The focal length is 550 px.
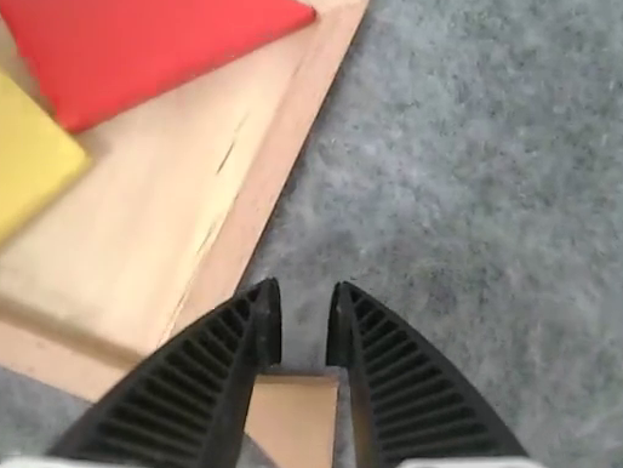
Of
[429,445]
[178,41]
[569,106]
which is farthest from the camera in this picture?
[569,106]

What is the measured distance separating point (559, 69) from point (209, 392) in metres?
0.13

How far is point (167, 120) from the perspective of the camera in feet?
0.47

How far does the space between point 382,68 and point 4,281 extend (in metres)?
0.11

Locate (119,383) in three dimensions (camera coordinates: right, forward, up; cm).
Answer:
(-3.2, 9.3, -2.5)

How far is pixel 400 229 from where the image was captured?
0.496 ft

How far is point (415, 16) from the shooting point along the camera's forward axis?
0.15m

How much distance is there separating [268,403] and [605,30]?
0.14 m

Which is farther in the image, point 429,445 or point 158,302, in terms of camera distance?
point 158,302

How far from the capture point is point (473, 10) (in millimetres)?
153

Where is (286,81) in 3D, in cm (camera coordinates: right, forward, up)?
(-0.7, 14.6, 4.1)

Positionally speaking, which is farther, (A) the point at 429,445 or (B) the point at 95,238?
(B) the point at 95,238

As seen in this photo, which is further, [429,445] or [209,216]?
[209,216]

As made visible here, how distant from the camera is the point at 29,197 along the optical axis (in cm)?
13.6

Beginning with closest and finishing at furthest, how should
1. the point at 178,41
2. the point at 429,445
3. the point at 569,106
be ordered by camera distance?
the point at 429,445 → the point at 178,41 → the point at 569,106

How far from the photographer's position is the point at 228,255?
13.9 cm

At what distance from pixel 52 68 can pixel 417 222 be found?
101mm

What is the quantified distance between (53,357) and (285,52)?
9.6 cm

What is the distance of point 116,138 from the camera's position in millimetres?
142

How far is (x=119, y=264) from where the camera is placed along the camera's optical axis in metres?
0.14

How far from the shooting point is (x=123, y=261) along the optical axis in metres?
0.14

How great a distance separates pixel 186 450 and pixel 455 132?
11.0 centimetres

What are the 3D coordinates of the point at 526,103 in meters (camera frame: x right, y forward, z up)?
(0.062, 0.155, 0.037)
